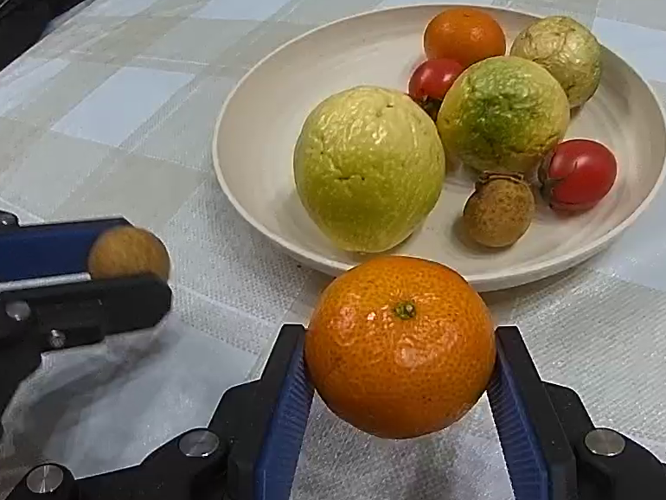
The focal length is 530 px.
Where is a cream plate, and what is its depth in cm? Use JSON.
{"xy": [376, 46], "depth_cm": 29.5}
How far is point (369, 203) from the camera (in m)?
0.16
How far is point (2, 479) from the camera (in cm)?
13.2
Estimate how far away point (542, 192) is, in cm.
19.2
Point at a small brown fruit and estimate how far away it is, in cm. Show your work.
Pixel: (496, 214)
Edge pixels: (482, 245), (516, 176)
Apparent size = √((516 - 482)² + (245 - 176)²) = 77 px
Physical size ≈ 2.6 cm
Depth = focal length · physical size / apparent size = 530 · 2.6 / 77 = 17.9 cm
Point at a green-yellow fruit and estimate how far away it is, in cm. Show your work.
Pixel: (367, 156)
Edge pixels: (312, 110), (422, 221)
Apparent size = √((422 - 312)² + (221 - 110)²) = 156 px
Physical size ≈ 5.2 cm
Depth = focal length · physical size / apparent size = 530 · 5.2 / 156 = 17.7 cm
